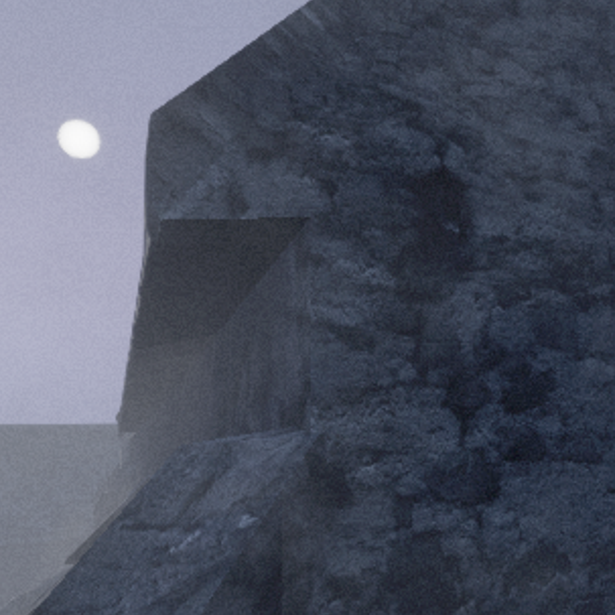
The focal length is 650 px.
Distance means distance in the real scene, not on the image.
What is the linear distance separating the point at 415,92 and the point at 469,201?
53 cm

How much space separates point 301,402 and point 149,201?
3.02 ft

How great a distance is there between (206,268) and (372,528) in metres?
1.42

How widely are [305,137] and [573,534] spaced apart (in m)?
2.01

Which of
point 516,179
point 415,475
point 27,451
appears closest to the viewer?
point 415,475

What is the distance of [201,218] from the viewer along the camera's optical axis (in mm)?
2484

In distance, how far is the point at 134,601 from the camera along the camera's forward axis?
1.98m

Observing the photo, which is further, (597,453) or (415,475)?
(597,453)

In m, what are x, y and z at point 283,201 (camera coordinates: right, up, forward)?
(-0.07, 0.39, 2.59)

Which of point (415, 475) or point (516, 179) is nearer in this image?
point (415, 475)

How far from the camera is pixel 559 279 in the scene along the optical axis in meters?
2.89

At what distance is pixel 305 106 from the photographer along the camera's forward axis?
2709mm

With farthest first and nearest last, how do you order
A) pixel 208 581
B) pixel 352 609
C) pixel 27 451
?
pixel 27 451 → pixel 352 609 → pixel 208 581

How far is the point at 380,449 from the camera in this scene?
8.06 feet

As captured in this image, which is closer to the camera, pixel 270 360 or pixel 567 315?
pixel 567 315

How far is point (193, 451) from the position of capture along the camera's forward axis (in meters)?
2.61

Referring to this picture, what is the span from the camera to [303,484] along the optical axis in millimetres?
2210

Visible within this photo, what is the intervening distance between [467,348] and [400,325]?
0.32 meters

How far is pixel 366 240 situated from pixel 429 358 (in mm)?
538

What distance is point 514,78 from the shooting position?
308cm

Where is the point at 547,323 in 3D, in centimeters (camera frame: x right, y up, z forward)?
(109, -7, 281)

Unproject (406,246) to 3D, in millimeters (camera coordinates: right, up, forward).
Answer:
(427, 248, 2694)

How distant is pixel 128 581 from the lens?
2081 millimetres
